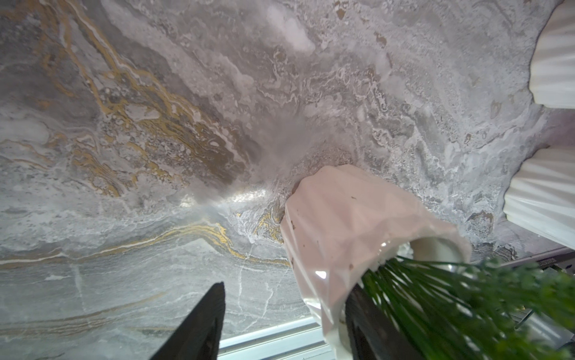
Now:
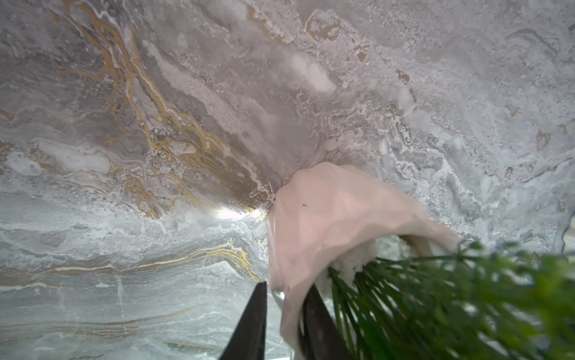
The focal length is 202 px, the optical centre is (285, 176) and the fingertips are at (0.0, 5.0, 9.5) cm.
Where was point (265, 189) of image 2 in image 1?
[242, 159]
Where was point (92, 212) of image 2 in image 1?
[30, 192]
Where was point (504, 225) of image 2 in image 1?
[461, 187]
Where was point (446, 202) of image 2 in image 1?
[415, 168]
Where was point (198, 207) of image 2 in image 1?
[166, 181]
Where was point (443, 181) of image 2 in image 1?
[413, 147]
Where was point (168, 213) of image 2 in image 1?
[130, 189]
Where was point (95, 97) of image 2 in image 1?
[17, 43]
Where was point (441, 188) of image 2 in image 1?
[411, 155]
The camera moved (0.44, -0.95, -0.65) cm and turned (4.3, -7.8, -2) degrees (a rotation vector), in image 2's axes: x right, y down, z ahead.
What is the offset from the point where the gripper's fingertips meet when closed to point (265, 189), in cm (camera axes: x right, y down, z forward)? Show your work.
Same point in image 1: (242, 159)
Lens distortion: small, but non-square pixels can throw off triangulation
Depth by eye ≈ 14.5 cm
Right of the camera = (x − centre x) × depth ÷ focal length = (265 − 285) × 14.5 ÷ 202 = -1.4 cm
Down from the camera = (y − centre y) × depth ÷ focal length = (189 − 176) × 14.5 ÷ 202 = 0.9 cm
From the fingertips = (right, down, depth) − fingertips = (-1.4, 0.9, 14.5) − (0.0, 5.0, 9.5) = (-1.4, -4.1, 5.0) cm
Is that point where the fingertips would close? no
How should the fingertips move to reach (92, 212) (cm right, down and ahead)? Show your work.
Same point in image 1: (30, 192)
Lens distortion: small, but non-square pixels can throw off triangulation
Depth by eye ≈ 13.3 cm
Right of the camera ≈ -12.8 cm
Down from the camera ≈ 2.2 cm
From the fingertips = (right, down, depth) − fingertips = (-12.8, 2.2, 13.3) − (0.0, 5.0, 9.5) = (-12.8, -2.8, 3.8) cm
Is that point where the fingertips would close? no
